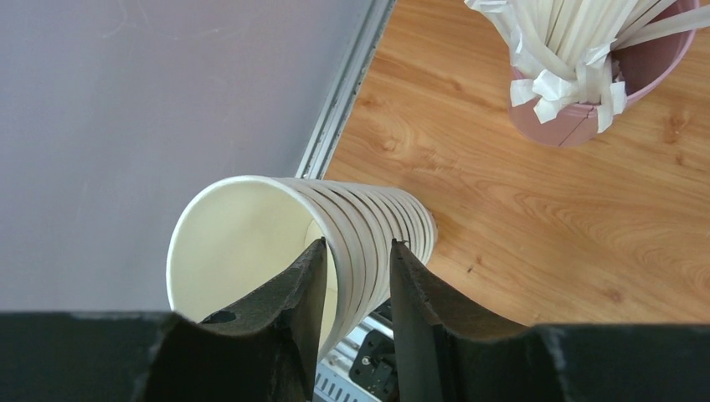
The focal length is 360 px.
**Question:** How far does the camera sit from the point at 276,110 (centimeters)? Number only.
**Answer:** 43.9

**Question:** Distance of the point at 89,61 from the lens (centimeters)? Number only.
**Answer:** 25.2

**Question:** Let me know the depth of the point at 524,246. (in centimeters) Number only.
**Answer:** 38.5

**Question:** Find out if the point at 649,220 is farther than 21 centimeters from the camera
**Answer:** Yes.

